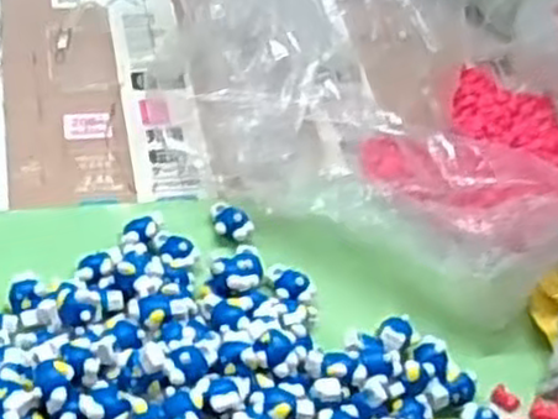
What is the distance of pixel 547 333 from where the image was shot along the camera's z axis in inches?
15.15

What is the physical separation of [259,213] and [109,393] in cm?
12.6

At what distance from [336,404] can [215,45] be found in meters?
0.183

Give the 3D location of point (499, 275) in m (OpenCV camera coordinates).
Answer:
(0.087, 0.026, 0.373)

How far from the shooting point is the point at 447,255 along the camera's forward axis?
1.232 feet

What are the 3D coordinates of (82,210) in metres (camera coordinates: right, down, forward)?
(-0.088, 0.001, 0.383)

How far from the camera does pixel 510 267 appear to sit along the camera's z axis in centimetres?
37.1

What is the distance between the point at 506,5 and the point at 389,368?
0.773 ft

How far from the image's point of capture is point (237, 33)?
419 millimetres

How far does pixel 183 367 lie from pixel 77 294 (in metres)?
0.049

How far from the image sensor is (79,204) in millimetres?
385

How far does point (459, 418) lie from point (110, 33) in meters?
0.255

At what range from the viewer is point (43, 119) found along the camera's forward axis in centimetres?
41.0

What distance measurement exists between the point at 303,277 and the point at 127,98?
0.432 ft

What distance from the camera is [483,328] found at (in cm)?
38.4

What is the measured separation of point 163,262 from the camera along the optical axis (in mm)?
361

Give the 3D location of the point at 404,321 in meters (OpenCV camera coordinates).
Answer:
(0.050, 0.045, 0.373)

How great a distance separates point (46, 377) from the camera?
0.964ft
